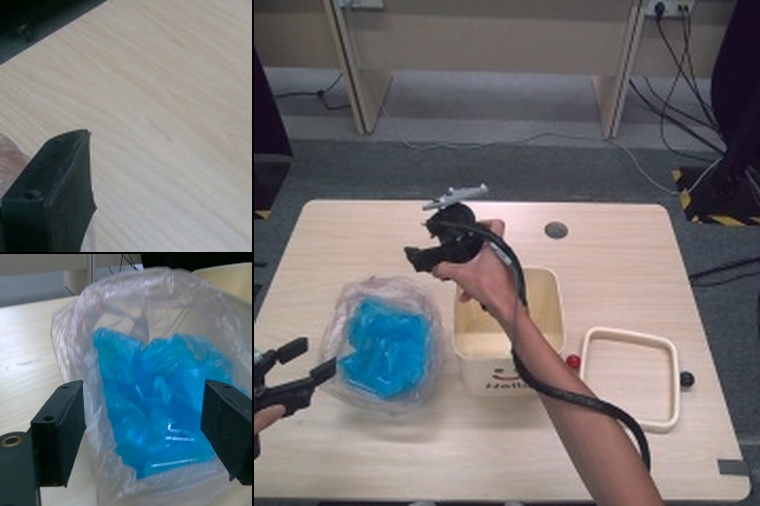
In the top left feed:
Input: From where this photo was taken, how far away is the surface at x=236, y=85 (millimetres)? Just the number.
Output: 367
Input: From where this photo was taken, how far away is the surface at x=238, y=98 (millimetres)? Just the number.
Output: 358
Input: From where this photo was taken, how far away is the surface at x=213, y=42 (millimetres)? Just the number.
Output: 407
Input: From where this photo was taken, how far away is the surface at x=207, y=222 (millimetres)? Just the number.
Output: 290
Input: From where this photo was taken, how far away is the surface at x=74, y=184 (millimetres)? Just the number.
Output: 86
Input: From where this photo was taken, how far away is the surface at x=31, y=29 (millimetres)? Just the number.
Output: 1371
